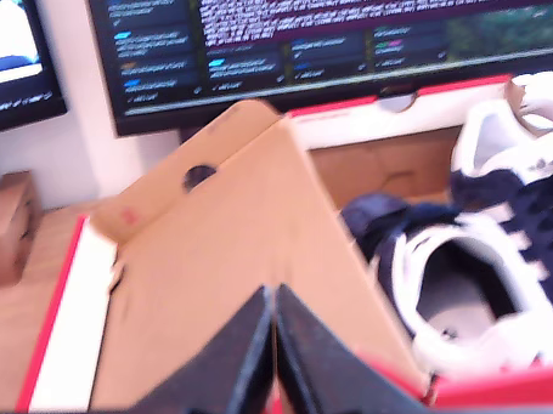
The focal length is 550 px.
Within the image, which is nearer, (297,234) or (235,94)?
(297,234)

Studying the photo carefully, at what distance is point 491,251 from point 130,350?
0.240m

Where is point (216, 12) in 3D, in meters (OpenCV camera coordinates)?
(-0.054, -0.176, 0.490)

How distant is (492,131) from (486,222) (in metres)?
0.165

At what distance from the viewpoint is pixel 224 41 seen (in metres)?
0.500

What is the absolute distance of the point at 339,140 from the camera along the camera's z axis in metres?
0.514

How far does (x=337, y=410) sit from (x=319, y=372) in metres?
0.013

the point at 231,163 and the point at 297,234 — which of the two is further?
the point at 231,163

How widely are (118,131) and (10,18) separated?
140 millimetres

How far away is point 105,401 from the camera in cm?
34.5

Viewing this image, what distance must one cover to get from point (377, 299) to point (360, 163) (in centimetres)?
28.6

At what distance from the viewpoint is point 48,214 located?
62.9 centimetres

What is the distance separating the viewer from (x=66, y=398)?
339 mm

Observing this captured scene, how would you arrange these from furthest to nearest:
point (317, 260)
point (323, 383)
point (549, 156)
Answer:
point (549, 156) → point (317, 260) → point (323, 383)

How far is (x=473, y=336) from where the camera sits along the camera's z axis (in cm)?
34.9

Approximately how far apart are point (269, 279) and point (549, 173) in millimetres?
223

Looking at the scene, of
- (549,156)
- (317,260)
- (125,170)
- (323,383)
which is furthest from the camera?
(125,170)

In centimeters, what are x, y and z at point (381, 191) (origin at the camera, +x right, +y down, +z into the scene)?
(10.3, -1.6, 54.7)

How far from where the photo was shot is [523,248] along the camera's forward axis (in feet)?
1.269

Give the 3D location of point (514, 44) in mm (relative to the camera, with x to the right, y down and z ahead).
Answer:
(234, -161, 545)

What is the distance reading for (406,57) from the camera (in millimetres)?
532

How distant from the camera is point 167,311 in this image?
0.379m

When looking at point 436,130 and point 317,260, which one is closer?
point 317,260
